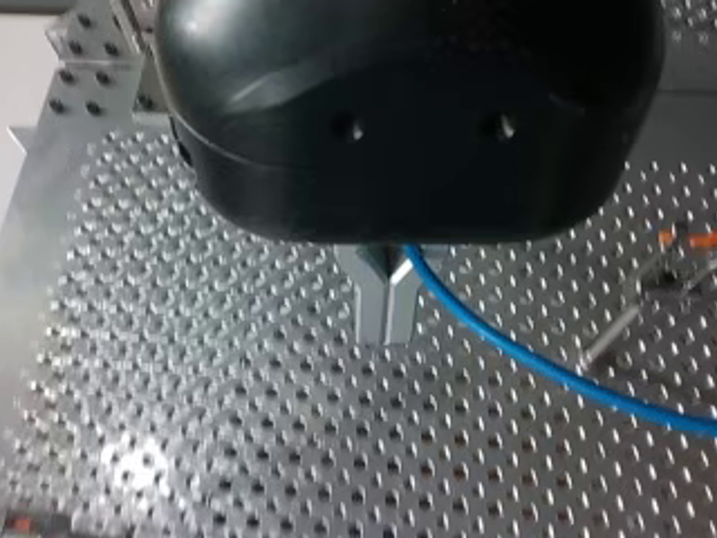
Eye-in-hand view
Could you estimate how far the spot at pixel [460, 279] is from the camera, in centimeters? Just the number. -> 46
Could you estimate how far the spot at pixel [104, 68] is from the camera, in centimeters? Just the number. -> 55
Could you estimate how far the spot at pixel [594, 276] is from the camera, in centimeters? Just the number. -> 46
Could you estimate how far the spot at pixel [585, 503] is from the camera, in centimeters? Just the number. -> 40
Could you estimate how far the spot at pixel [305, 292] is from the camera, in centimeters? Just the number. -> 46
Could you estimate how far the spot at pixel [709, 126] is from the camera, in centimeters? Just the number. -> 52
